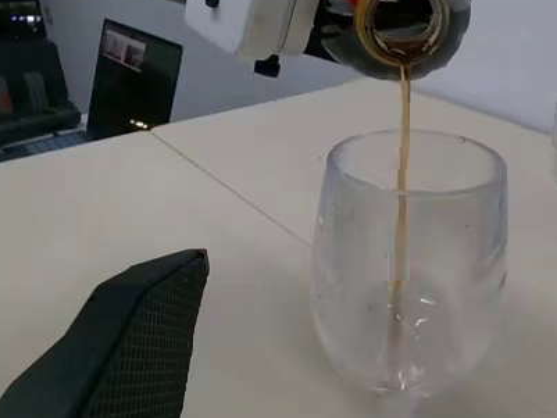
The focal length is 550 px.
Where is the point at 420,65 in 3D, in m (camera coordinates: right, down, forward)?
(0.048, -0.048, 0.182)

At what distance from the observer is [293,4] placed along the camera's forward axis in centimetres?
18.0

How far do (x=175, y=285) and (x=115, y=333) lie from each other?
0.064 ft

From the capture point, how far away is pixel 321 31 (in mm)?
191

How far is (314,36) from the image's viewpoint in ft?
0.64

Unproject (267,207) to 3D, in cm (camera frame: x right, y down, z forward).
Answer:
(-0.9, -0.1, 55.1)

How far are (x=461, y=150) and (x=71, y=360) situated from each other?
14.6 centimetres

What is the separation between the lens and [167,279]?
85 millimetres

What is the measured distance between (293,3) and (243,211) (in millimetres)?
376

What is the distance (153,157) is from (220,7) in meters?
0.50

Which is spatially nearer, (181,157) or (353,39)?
(353,39)

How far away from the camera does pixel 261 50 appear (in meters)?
0.18

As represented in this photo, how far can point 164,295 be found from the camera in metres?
0.08

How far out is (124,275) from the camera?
0.09m

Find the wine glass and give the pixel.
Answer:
(410, 285)

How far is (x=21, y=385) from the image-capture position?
0.07 m

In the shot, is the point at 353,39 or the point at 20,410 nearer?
the point at 20,410

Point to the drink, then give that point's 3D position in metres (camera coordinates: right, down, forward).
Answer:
(403, 159), at (0.043, -0.017, 0.184)

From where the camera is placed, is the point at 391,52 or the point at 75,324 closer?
the point at 75,324
